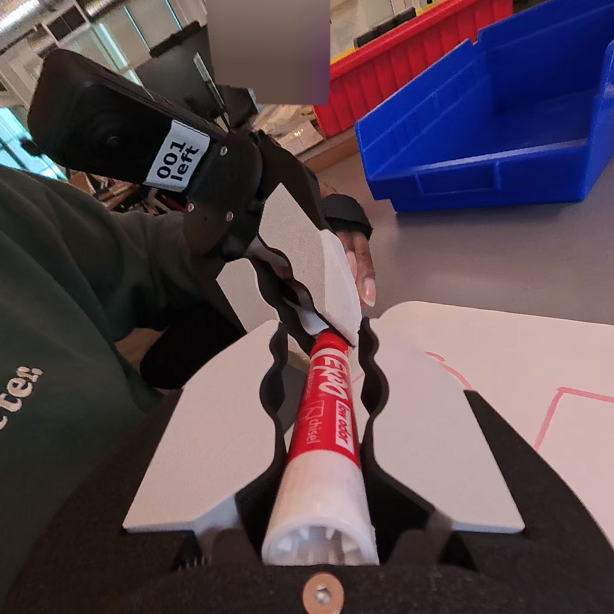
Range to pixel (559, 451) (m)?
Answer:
The depth is 0.146 meters.
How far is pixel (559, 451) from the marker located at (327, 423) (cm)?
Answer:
I'd say 13.3 centimeters.
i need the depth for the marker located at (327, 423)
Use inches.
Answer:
Depth: 3.1 inches.
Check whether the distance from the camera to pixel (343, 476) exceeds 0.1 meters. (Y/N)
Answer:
N
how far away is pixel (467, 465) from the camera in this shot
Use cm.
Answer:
Maybe 6.8 centimeters.
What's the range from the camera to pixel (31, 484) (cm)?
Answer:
I'd estimate 19.8 centimeters.
